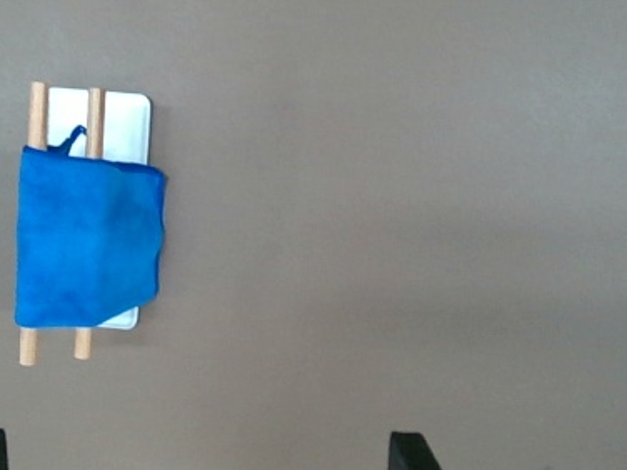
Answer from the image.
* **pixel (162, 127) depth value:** 64.1 centimetres
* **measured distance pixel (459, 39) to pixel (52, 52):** 40.7 centimetres
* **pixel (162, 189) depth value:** 63.2 centimetres
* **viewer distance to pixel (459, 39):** 65.9 centimetres
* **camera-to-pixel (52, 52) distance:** 62.1 centimetres
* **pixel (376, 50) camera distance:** 65.2 centimetres
